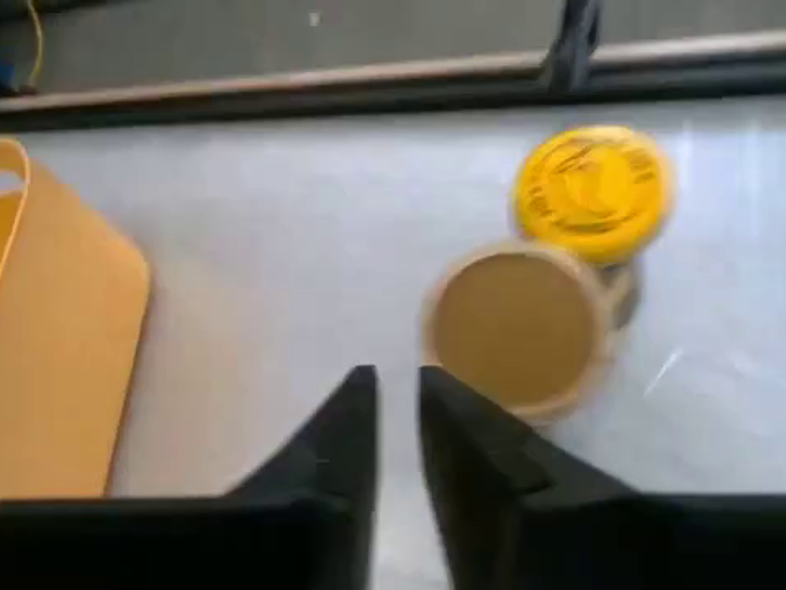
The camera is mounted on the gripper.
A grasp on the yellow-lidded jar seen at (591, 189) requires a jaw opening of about 2 inches.
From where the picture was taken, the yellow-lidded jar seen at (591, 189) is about 7 inches away.
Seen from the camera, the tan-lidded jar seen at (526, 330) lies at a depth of 6 inches.
